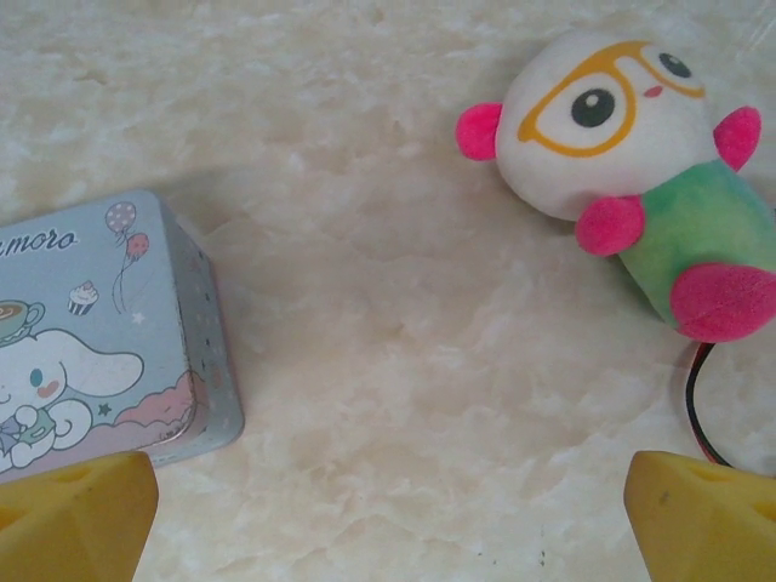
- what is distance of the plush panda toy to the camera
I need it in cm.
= 24.3
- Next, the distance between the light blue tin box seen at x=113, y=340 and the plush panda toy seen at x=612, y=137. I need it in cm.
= 26.2
